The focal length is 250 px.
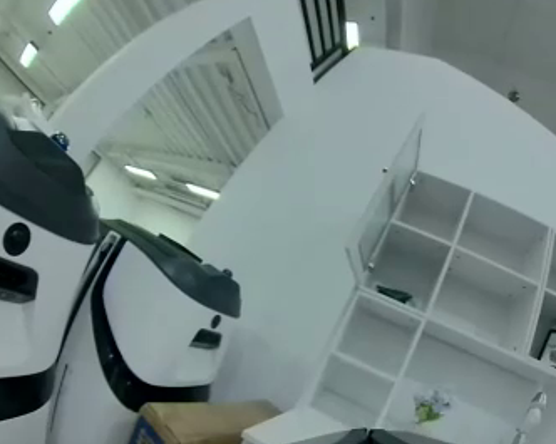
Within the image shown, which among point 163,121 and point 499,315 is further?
point 163,121

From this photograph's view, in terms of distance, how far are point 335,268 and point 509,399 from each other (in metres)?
1.027

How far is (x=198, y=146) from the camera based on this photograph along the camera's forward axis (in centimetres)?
385.0

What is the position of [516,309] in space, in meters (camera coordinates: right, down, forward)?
(0.971, 0.303, 0.694)

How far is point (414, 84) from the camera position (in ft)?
6.117

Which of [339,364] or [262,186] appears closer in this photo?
[339,364]

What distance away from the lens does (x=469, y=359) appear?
28.84 inches

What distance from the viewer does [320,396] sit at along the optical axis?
0.887 m

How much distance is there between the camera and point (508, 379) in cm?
61.3

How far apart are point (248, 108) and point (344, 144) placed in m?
1.324

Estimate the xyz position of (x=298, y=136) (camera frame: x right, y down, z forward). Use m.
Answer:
(0.127, -0.602, 1.860)

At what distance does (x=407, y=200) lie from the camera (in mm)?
1156

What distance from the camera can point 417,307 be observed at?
0.888m

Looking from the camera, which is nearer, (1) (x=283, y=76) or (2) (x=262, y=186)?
(2) (x=262, y=186)

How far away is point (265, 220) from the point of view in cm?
152.2

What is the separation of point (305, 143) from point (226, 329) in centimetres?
131.9

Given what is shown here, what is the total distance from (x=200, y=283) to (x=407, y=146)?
812 millimetres

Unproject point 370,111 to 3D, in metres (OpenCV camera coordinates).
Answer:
(0.615, -0.834, 1.792)

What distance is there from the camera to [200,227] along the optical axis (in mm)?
1695

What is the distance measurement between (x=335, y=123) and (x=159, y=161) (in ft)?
12.581

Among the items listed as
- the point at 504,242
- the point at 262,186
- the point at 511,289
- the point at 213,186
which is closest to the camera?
the point at 511,289

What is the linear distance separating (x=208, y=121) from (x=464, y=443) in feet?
12.043

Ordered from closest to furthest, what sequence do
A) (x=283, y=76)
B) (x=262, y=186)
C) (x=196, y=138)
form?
(x=262, y=186) < (x=283, y=76) < (x=196, y=138)
